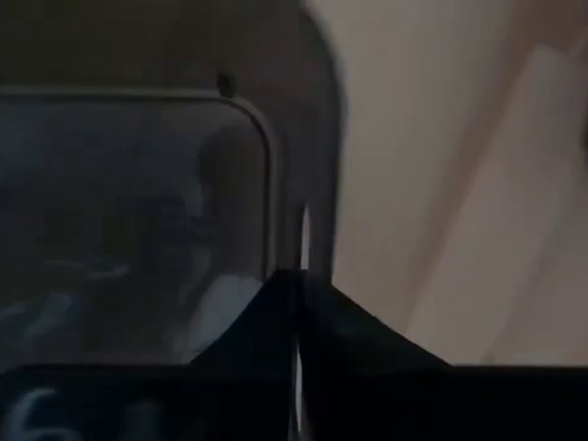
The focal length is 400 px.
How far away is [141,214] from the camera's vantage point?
0.503ft

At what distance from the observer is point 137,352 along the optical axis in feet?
0.536

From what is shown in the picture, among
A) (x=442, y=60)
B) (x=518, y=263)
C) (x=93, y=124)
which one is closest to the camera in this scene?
(x=93, y=124)

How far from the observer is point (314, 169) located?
0.164 metres

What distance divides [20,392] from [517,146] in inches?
7.72

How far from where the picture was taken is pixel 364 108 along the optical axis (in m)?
0.163

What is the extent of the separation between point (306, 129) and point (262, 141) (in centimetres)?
1.8

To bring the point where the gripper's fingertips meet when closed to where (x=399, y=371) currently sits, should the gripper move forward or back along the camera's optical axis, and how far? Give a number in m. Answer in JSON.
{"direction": "back", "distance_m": 0.052}

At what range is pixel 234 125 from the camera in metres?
0.154

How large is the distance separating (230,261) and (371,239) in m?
0.062

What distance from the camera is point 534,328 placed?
20.3cm

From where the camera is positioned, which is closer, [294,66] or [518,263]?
[294,66]

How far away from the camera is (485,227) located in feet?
0.607

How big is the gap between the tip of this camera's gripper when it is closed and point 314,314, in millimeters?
27

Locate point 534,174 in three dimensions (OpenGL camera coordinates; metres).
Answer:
(0.106, 0.020, -0.184)

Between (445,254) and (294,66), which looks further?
(445,254)

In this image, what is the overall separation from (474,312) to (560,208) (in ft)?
0.201

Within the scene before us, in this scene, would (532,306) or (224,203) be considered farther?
(532,306)

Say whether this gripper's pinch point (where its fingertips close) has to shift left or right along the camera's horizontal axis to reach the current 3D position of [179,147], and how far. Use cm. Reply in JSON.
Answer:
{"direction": "left", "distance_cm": 4.6}

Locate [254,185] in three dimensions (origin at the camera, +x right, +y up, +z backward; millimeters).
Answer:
(-16, 14, -160)

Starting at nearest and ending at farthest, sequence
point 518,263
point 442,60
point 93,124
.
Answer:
point 93,124 < point 442,60 < point 518,263

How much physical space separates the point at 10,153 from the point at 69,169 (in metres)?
0.022

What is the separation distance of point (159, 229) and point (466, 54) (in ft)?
0.469

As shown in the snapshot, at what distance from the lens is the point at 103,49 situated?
140 mm

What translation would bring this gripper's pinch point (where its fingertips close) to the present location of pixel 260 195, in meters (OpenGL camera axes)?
(-0.015, 0.030, -0.051)

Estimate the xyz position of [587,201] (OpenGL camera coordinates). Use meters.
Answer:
(0.134, 0.009, -0.192)

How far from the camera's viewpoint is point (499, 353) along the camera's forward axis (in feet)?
0.663
